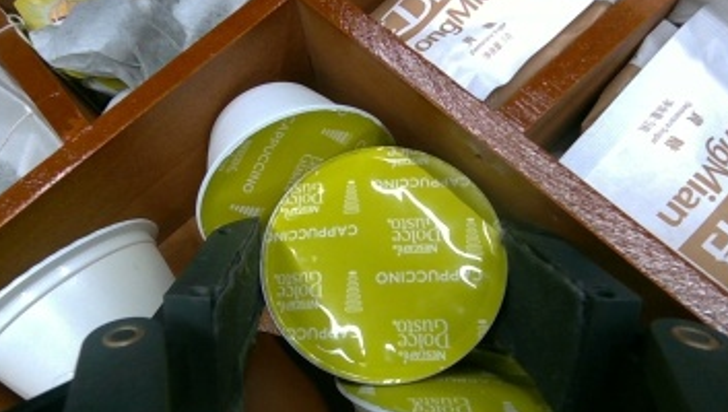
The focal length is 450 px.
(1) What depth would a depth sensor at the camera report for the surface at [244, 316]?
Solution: 7.6 cm
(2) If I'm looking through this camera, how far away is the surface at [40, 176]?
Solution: 9.7 cm
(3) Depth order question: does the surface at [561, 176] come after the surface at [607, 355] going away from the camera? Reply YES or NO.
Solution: YES
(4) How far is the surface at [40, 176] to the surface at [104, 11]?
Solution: 4.4 cm
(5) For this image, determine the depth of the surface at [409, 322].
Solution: 8.8 cm
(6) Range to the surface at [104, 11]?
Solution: 10.9 cm
